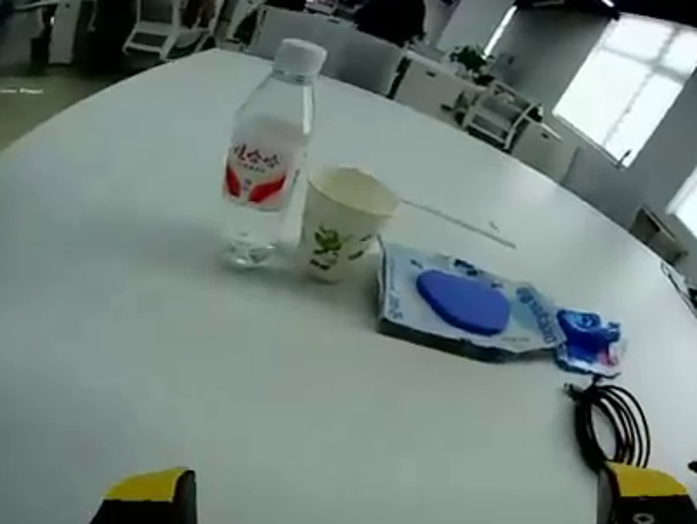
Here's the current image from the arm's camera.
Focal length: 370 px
- Give the 3D distance separating the point at column 616, row 490 and the white table seen at column 92, row 351. [centimeters] Number only.
= 27.5
- Compared to the white table seen at column 92, row 351, how much farther from the lens is the point at column 592, row 162 in centimeters? Number only.
= 107.2
- Verify: the point at column 103, row 304 has smaller depth from the camera than the point at column 605, row 101.
= Yes.
- Farther one, the point at column 616, row 490 or the point at column 453, row 70?
= point at column 453, row 70
- Report the depth value at the point at column 481, row 242. [centimeters] Number only.
= 48.5
- Find the real distance, not the image one, between the point at column 592, row 162 and the point at column 453, row 70. [centimeters] Number only.
= 234.1
- From where this photo was taken, how far away is the point at column 429, row 143 in centimeters? Number only.
= 75.4
